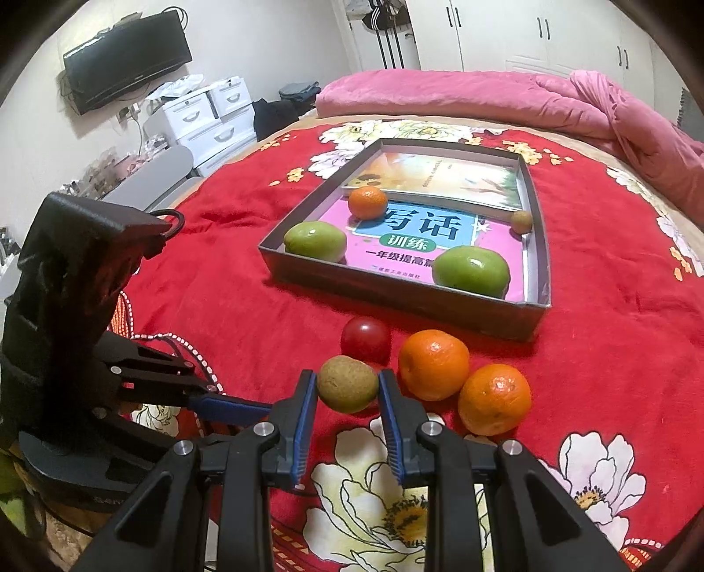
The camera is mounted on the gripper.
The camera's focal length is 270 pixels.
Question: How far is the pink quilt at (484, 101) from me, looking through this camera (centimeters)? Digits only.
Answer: 47.8

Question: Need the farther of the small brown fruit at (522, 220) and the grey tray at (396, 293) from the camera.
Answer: small brown fruit

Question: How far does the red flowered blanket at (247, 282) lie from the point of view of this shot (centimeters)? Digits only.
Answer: 23.6

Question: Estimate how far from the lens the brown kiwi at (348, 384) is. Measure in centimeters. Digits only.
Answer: 10.9

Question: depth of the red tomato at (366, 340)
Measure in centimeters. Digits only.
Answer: 16.2

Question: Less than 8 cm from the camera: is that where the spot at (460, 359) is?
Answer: nope

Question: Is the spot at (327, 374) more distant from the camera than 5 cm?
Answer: yep

